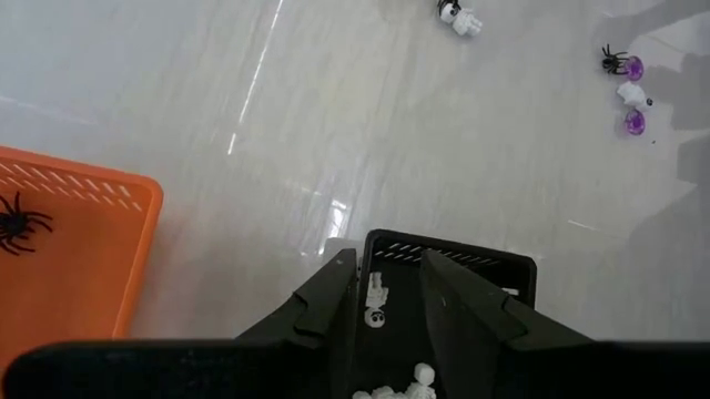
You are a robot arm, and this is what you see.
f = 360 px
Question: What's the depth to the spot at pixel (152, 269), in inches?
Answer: about 8.3 in

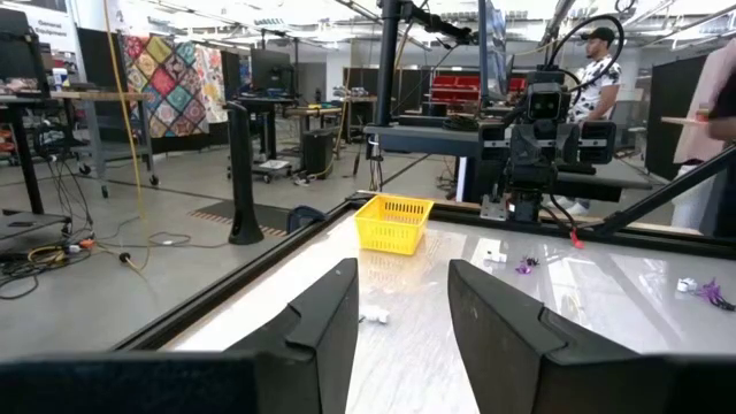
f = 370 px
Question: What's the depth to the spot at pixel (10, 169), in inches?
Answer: about 156.6 in

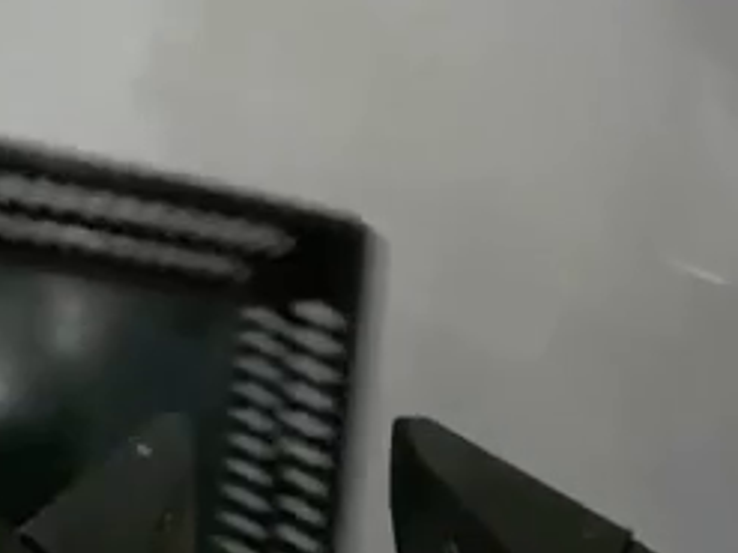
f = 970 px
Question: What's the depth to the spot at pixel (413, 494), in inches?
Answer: about 3.8 in

